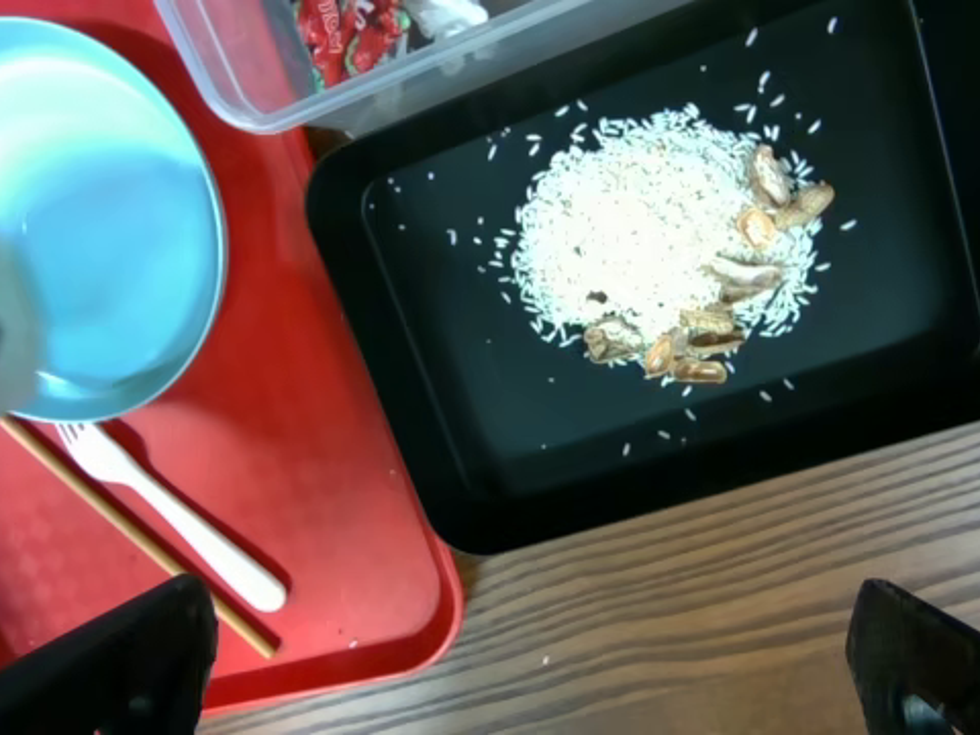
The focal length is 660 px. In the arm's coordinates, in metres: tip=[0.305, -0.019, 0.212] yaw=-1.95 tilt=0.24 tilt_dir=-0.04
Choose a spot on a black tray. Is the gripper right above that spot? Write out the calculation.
Black tray: at (925, 348)
Going straight down, the gripper lands at: (571, 347)
Gap right in the image: about 0.157 m
Gap up in the image: about 0.003 m
Image right, in the arm's axes = (cos(yaw), sin(yaw)) = (cos(-1.95), sin(-1.95)) = (-0.370, -0.929)
Image up, in the arm's axes = (-sin(yaw), cos(yaw)) = (0.929, -0.370)
Move = gap right * image right + gap up * image up = 0.157 * (-0.370, -0.929) + 0.003 * (0.929, -0.370) = (-0.055, -0.147) m
Goal = tip + move = (0.305, -0.019) + (-0.055, -0.147) = (0.250, -0.166) m
Length of the move = sqrt((-0.055)^2 + (-0.147)^2) = 0.157 m
Lined up (within 0.02 m)? 0.157 >= 0.02, so no
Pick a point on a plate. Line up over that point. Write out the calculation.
Plate: at (31, 123)
Going straight down, the gripper lands at: (571, 347)
Gap right in the image: about -0.258 m
Gap up in the image: about 0.105 m
Image right, in the arm's axes = (cos(yaw), sin(yaw)) = (cos(-1.95), sin(-1.95)) = (-0.370, -0.929)
Image up, in the arm's axes = (-sin(yaw), cos(yaw)) = (0.929, -0.370)
Move = gap right * image right + gap up * image up = -0.258 * (-0.370, -0.929) + 0.105 * (0.929, -0.370) = (0.193, 0.201) m
Goal = tip + move = (0.305, -0.019) + (0.193, 0.201) = (0.498, 0.182) m
Length of the move = sqrt(0.193^2 + 0.201^2) = 0.279 m
Lined up already (within 0.02 m)? 0.279 >= 0.02, so no
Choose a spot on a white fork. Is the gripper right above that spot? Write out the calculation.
White fork: at (99, 456)
Going straight down, the gripper lands at: (571, 347)
Gap right in the image: about -0.245 m
Gap up in the image: about -0.061 m
Image right, in the arm's axes = (cos(yaw), sin(yaw)) = (cos(-1.95), sin(-1.95)) = (-0.370, -0.929)
Image up, in the arm's axes = (-sin(yaw), cos(yaw)) = (0.929, -0.370)
Move = gap right * image right + gap up * image up = -0.245 * (-0.370, -0.929) + (-0.061) * (0.929, -0.370) = (0.034, 0.250) m
Goal = tip + move = (0.305, -0.019) + (0.034, 0.250) = (0.339, 0.231) m
Length of the move = sqrt(0.034^2 + 0.250^2) = 0.252 m
Lined up (within 0.02 m)? 0.252 >= 0.02, so no
